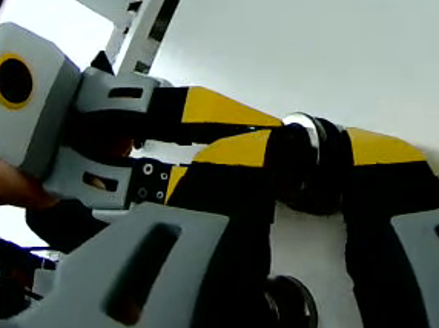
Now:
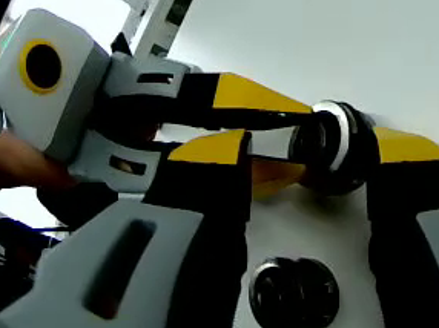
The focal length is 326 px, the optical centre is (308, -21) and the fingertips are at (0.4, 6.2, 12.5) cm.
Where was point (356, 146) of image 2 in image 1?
[325, 156]
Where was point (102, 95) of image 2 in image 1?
[74, 111]
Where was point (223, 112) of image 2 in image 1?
[192, 126]
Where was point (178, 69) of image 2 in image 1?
[148, 83]
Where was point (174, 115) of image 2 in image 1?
[144, 130]
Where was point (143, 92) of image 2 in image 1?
[114, 107]
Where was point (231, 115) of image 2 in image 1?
[199, 130]
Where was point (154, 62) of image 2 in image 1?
[127, 77]
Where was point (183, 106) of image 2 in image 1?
[153, 121]
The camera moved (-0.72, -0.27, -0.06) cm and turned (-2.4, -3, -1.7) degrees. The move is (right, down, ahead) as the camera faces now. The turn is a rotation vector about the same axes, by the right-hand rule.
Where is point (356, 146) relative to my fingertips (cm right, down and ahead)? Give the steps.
In image 1: (325, 156)
Lens distortion: too large to triangulate
Depth ≈ 11.5 cm
Right of the camera ≈ 1.9 cm
Down from the camera ≈ 6.6 cm
Offset = (right, down, depth) − fingertips = (1.9, 6.6, 11.5) − (0.4, 6.2, 12.5) = (1.5, 0.4, -1.0) cm
Is that point where the fingertips would close? yes
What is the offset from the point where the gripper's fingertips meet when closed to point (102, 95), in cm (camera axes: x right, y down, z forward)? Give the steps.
In image 1: (74, 111)
Lens distortion: too large to triangulate
Depth ≈ 14.2 cm
Right of the camera ≈ -11.1 cm
Down from the camera ≈ 6.3 cm
Offset = (right, down, depth) − fingertips = (-11.1, 6.3, 14.2) − (0.4, 6.2, 12.5) = (-11.5, 0.1, 1.7) cm
Is that point where the fingertips would close? no
